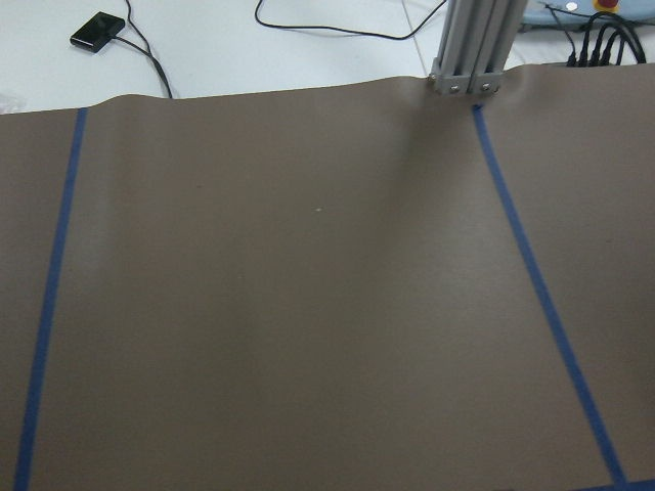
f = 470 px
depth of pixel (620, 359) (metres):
0.358
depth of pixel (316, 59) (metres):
0.682
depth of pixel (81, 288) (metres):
0.391
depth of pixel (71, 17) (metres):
0.733
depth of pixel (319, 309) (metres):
0.380
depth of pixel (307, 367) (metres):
0.357
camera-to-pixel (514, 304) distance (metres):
0.380
